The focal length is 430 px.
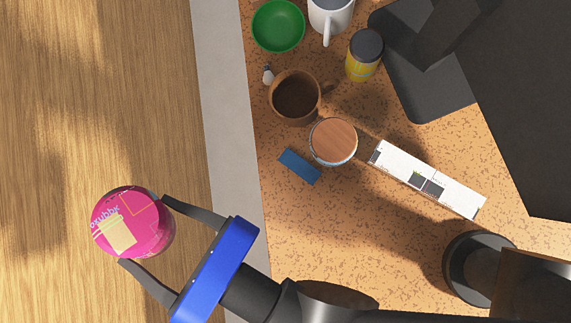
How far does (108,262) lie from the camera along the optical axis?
87.1 centimetres

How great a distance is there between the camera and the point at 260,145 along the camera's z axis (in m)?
0.77

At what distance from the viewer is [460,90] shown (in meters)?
0.74

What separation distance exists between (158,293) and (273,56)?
1.590 feet

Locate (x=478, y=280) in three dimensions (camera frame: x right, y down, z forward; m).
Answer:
(0.285, 0.176, 0.635)

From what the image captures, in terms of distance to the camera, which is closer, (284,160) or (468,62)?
(468,62)

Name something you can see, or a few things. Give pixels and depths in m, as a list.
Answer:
- mug (329, 17): 0.682 m
- jar (132, 223): 0.394 m
- block (299, 166): 0.752 m
- can (363, 54): 0.632 m

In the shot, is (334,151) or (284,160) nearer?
(334,151)

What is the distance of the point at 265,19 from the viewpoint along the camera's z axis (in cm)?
77.7

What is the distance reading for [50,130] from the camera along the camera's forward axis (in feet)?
2.41

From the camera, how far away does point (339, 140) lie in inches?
25.33

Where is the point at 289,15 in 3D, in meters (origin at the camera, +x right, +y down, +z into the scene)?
(0.007, -0.262, 0.773)

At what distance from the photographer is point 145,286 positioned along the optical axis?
0.44 meters

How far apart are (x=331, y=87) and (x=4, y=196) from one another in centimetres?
52.4

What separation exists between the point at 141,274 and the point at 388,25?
0.58 m

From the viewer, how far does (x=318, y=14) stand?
690 millimetres

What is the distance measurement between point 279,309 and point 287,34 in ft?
1.68

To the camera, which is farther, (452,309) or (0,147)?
(452,309)
